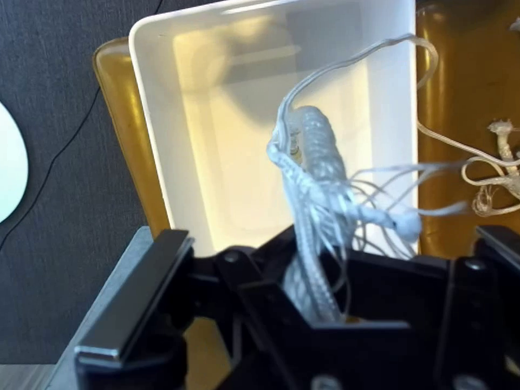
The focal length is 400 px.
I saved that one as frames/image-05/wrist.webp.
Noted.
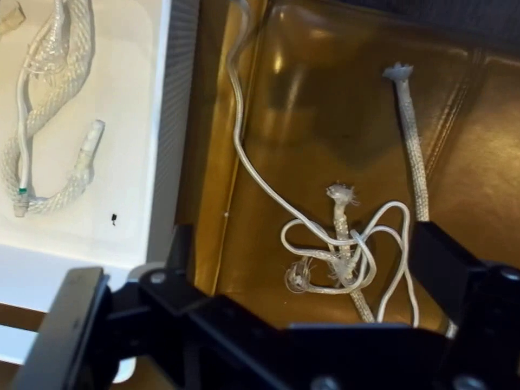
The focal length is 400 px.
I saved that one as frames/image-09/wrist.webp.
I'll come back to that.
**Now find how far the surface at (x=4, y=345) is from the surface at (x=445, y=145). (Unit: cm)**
about 48.2 cm

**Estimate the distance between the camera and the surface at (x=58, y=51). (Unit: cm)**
about 40.6 cm

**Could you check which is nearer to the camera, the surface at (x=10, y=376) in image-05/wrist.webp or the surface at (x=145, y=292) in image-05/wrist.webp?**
the surface at (x=145, y=292) in image-05/wrist.webp

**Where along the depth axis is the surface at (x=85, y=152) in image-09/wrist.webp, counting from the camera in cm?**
about 44.4 cm

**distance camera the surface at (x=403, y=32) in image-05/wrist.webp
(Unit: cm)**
about 42.4 cm

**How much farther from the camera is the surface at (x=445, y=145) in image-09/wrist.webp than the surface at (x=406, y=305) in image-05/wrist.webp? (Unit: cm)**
34.5 cm

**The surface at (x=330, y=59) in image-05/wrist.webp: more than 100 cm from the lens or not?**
no

